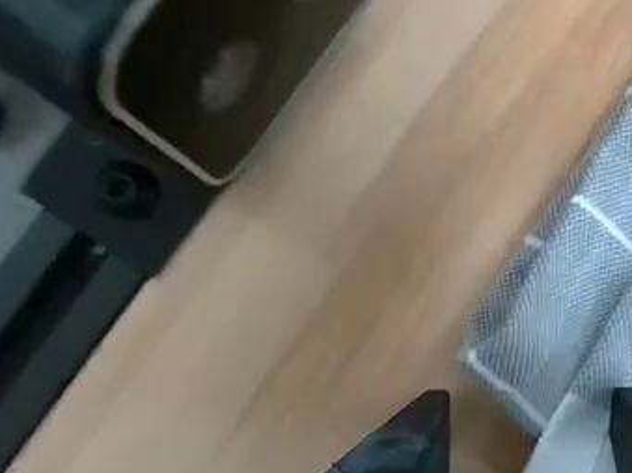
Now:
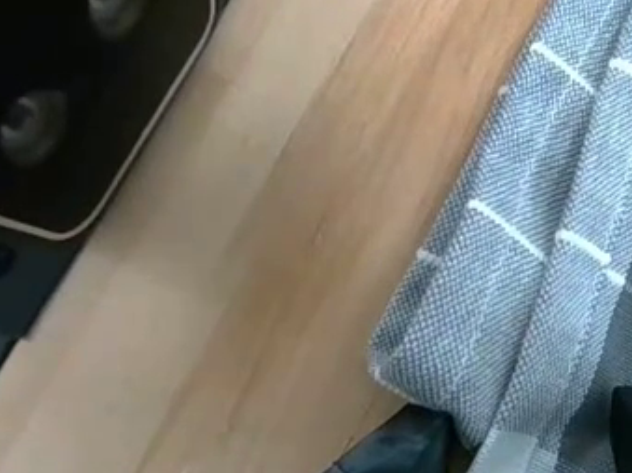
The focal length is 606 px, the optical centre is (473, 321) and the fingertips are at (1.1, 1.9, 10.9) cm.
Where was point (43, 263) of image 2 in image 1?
[179, 211]
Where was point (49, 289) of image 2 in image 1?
[182, 234]
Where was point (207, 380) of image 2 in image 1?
[318, 335]
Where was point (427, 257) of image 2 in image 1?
[536, 243]
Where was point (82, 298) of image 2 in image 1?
[213, 246]
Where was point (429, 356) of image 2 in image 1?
[525, 335]
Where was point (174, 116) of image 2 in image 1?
[317, 81]
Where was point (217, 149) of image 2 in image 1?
[348, 118]
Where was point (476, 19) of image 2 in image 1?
[608, 15]
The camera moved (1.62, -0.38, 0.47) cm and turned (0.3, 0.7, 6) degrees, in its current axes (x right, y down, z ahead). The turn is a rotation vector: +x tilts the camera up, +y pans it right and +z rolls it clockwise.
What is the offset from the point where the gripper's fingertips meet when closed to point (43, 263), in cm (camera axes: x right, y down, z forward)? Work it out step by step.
In image 1: (179, 211)
Lens distortion: small
Without the rotation = (179, 211) rotated by (-0.3, -0.7, -6) degrees = (160, 245)
Shift in x = 160 − 43 = 117 px
Pixels from centre = 160 − 473 = -313 px
Depth = (focal length × move right − pixels from centre × move ahead) ÷ shift = (606 × 1.62 − (-313) × 0.47) ÷ 117 = (981.72 − (-147.11)) ÷ 117 = 1128.83 ÷ 117 = 9.6 cm
Right of the camera = (x − centre x) × depth ÷ focal length = (43 − 473) × 9.6 ÷ 606 = -6.8 cm
Down from the camera = (y − centre y) × depth ÷ focal length = (263 − 321) × 9.6 ÷ 606 = -0.9 cm
Offset = (right, down, depth) − fingertips = (-6.8, -0.9, 9.6) − (1.1, 1.9, 10.9) = (-7.9, -2.8, -1.3) cm
Between the fingers? no
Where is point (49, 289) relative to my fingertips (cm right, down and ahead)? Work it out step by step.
In image 1: (182, 234)
Lens distortion: small
Without the rotation = (182, 234) rotated by (-0.3, -0.7, -6) degrees = (166, 268)
Shift in x = 166 − 49 = 117 px
Pixels from centre = 166 − 473 = -307 px
Depth = (focal length × move right − pixels from centre × move ahead) ÷ shift = (606 × 1.62 − (-307) × 0.47) ÷ 117 = (981.72 − (-144.29)) ÷ 117 = 1126.01 ÷ 117 = 9.6 cm
Right of the camera = (x − centre x) × depth ÷ focal length = (49 − 473) × 9.6 ÷ 606 = -6.7 cm
Down from the camera = (y − centre y) × depth ÷ focal length = (289 − 321) × 9.6 ÷ 606 = -0.5 cm
Offset = (right, down, depth) − fingertips = (-6.7, -0.5, 9.6) − (1.1, 1.9, 10.9) = (-7.8, -2.4, -1.3) cm
Between the fingers? no
